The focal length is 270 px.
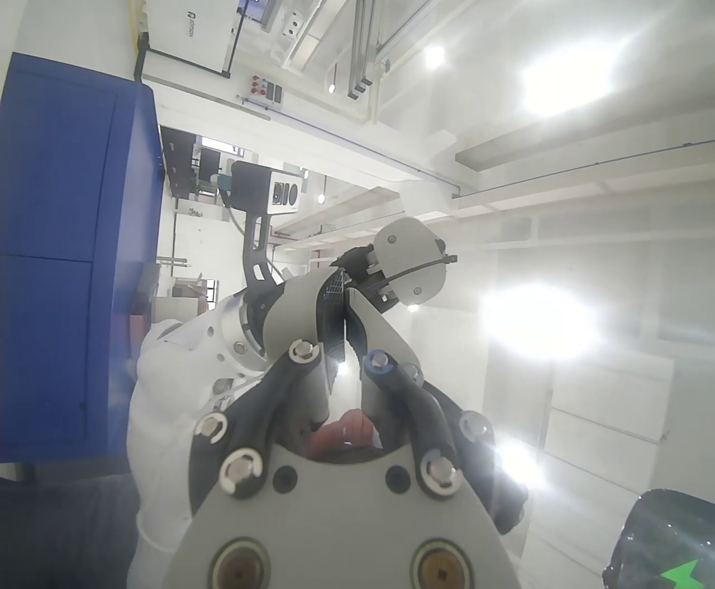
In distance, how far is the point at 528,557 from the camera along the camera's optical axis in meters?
4.906

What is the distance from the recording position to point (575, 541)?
4.387 meters

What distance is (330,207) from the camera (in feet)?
27.483

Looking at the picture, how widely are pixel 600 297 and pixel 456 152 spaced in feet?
14.417

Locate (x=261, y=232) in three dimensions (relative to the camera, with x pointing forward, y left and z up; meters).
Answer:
(0.219, 0.071, 0.050)

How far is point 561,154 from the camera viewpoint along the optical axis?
496.6cm

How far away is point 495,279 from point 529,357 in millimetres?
2061

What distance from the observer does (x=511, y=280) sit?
6686 millimetres

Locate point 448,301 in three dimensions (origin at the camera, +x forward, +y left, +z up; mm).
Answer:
(7456, -2836, -211)

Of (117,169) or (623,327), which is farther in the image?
(623,327)

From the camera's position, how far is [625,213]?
4.726m

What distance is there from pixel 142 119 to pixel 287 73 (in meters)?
4.742

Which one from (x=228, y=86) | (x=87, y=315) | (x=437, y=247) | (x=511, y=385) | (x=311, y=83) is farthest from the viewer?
(x=511, y=385)

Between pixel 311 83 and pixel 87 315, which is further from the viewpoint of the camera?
pixel 311 83

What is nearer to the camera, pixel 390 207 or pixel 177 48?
pixel 177 48

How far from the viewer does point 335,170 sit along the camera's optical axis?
5.620 m

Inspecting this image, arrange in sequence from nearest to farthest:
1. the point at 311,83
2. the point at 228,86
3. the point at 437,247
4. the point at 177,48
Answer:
the point at 437,247 < the point at 177,48 < the point at 228,86 < the point at 311,83

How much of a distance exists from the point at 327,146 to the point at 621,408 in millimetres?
7147

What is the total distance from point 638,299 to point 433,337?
4.422m

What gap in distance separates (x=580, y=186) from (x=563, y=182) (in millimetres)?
290

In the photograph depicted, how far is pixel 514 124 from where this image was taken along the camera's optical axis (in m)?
5.093

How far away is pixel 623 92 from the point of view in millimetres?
3755

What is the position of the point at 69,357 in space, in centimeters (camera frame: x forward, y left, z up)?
(38.0, 42.5, -9.8)
